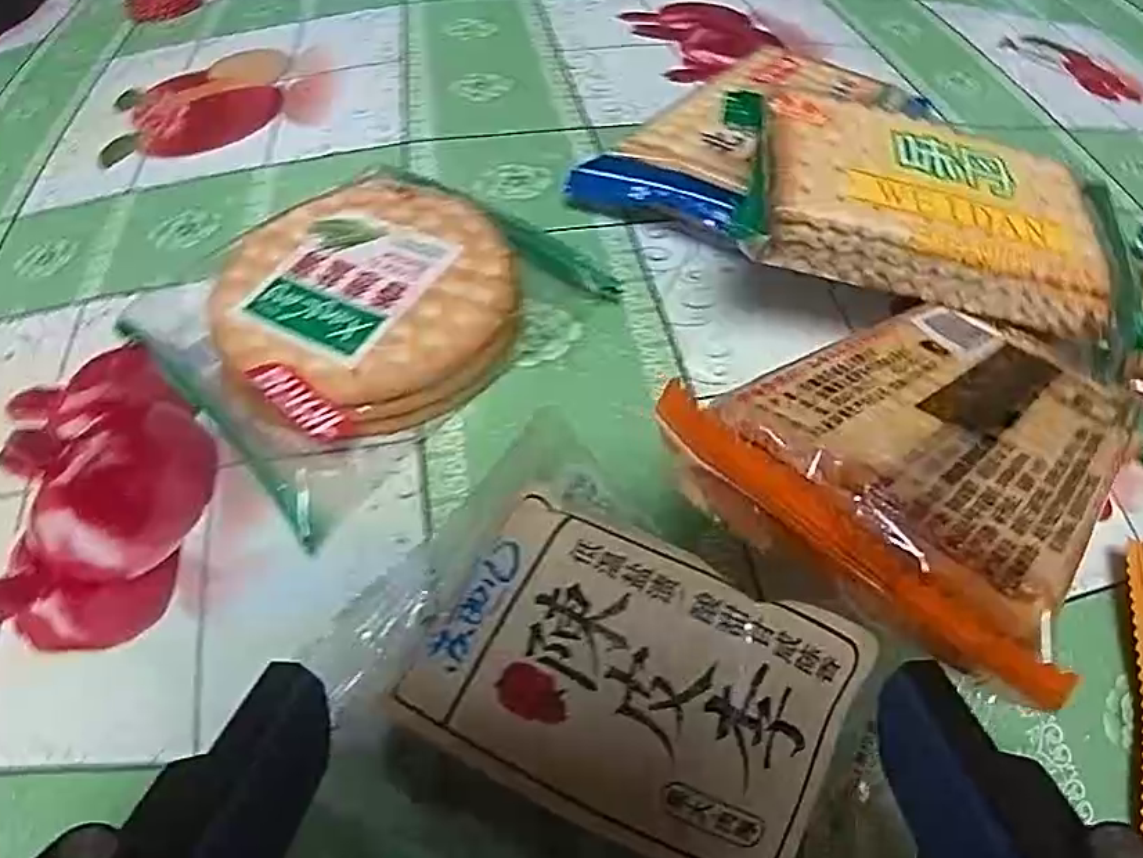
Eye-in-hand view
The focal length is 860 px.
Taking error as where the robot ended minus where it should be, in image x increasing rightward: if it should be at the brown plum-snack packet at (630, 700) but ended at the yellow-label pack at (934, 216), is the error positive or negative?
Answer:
Positive
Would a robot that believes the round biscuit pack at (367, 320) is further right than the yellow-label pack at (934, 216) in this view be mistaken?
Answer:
Yes
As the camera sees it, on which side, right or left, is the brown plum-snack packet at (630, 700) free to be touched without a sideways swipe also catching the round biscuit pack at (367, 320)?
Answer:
Right
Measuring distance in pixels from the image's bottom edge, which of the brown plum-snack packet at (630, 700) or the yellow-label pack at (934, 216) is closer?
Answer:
The brown plum-snack packet
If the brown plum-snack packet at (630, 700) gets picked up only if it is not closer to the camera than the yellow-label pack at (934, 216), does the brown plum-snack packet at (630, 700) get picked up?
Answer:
No
